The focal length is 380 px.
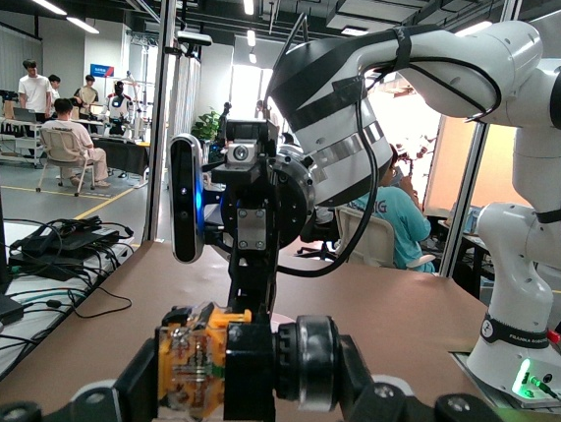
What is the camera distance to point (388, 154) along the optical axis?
0.433m

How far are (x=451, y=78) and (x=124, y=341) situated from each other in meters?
0.813

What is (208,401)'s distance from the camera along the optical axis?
130mm

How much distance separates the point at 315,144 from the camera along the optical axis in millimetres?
427

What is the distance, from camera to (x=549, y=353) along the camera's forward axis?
2.796 ft

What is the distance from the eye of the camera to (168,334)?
135 mm

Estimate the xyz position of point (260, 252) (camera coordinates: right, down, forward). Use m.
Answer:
(-0.019, 0.040, 0.367)

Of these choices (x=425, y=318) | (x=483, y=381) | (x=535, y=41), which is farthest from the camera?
(x=425, y=318)

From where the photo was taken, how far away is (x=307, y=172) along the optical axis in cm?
39.4

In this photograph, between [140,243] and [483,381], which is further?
[140,243]

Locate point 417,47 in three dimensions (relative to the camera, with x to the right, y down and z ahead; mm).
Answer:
(166, -198, 461)

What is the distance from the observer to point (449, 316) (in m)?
1.219

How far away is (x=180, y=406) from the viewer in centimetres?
12.9

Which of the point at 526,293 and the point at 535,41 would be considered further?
the point at 526,293

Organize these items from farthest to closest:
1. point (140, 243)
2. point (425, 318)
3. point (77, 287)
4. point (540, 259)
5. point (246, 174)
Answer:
1. point (140, 243)
2. point (425, 318)
3. point (77, 287)
4. point (540, 259)
5. point (246, 174)

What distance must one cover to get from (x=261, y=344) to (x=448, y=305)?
4.402 feet

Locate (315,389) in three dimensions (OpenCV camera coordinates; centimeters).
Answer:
(1.2, 6.1, 13.0)

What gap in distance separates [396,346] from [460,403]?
0.970 m

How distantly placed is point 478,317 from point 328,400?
1.308 meters

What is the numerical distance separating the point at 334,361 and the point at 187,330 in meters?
0.053

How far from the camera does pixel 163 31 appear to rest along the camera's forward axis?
150.9 centimetres

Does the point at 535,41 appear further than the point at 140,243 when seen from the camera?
No

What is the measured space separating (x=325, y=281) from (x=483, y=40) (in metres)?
1.005
